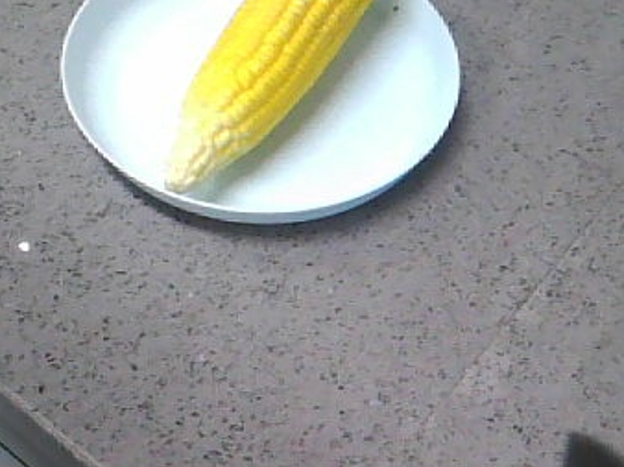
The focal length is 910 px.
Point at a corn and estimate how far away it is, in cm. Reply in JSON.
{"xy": [290, 24], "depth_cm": 39.7}
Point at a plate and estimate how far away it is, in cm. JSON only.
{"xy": [143, 32], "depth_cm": 45.3}
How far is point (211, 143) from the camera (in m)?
0.378
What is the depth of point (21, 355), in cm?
35.2
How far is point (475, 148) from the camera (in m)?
0.431
